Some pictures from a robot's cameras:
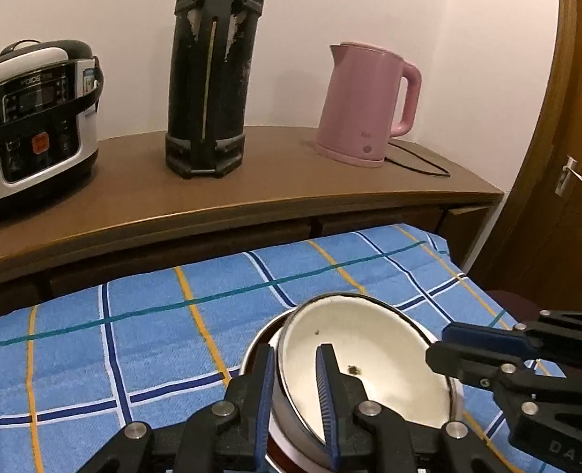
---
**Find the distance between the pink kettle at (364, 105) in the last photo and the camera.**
45.7 cm from the camera.

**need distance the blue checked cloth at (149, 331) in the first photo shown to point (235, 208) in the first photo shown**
~15.5 cm

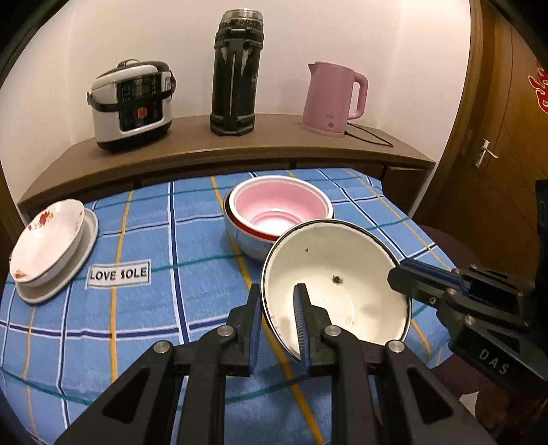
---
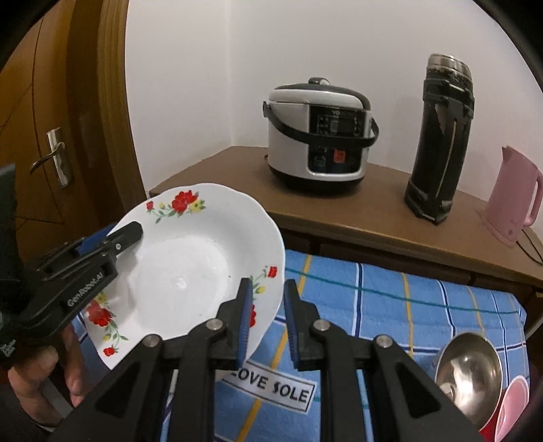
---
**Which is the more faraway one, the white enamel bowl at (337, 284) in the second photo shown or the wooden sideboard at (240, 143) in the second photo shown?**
My answer is the wooden sideboard.

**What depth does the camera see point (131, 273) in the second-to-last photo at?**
Roughly 20.2 cm.

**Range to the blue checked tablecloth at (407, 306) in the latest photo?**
22.1 cm from the camera.

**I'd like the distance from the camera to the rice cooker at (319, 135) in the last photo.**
I'd say 29.4 cm.

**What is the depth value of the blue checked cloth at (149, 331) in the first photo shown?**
20.1 cm or so.

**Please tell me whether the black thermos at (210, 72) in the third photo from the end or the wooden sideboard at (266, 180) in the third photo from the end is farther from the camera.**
Looks like the wooden sideboard.

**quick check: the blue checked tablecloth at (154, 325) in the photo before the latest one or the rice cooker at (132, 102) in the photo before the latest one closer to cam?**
The blue checked tablecloth.

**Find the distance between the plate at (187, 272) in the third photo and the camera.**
Its depth is about 16.3 cm.

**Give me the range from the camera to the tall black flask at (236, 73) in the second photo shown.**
About 33.5 cm.

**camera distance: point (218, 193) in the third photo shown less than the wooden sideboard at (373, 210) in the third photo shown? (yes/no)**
yes

